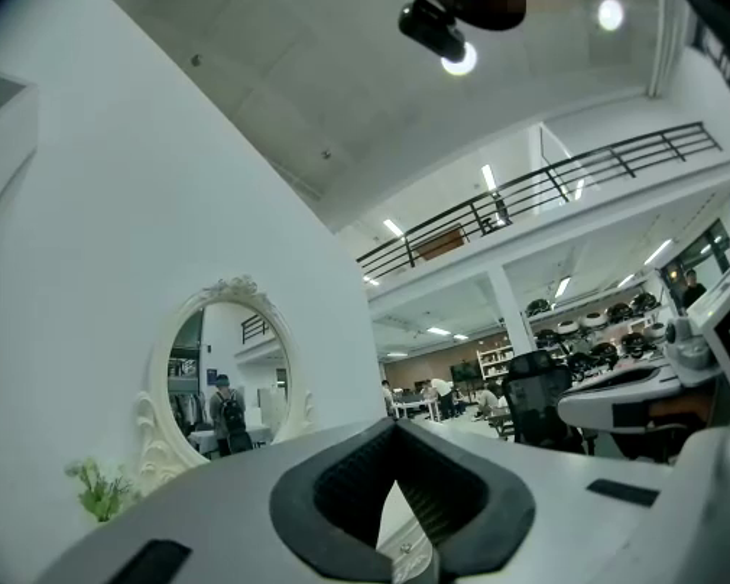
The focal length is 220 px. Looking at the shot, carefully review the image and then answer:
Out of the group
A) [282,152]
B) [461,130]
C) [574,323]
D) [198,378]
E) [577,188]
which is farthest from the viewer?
[282,152]

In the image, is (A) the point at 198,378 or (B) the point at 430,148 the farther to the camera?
(B) the point at 430,148

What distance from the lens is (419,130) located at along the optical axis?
3.79m

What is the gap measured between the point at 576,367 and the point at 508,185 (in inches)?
118.30

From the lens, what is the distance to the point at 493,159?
3904 millimetres

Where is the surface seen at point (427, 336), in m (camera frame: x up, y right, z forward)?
(-1.151, 1.629, 5.493)

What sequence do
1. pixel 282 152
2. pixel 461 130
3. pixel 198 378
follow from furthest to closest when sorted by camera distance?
pixel 282 152, pixel 461 130, pixel 198 378

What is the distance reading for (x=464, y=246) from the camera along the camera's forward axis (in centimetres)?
298.4

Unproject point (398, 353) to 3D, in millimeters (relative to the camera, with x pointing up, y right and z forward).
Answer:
(-1728, 924, 5917)

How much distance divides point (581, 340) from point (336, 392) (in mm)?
2908

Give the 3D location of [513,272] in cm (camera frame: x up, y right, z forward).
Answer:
(35.7, 233.5, 300.8)

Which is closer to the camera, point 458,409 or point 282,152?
point 282,152

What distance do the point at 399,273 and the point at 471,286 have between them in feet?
4.02

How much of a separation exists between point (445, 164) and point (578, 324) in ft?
12.46

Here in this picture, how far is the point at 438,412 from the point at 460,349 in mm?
1990

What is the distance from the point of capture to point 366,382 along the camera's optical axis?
1204 millimetres

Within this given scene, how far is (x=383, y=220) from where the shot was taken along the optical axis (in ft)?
17.76

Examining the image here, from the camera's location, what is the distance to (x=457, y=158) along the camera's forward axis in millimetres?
3894

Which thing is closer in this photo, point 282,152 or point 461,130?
point 461,130

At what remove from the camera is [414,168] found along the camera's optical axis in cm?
422.2

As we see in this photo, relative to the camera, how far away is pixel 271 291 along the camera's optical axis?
890 millimetres

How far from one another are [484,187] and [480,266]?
292.4 cm

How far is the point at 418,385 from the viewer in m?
5.83
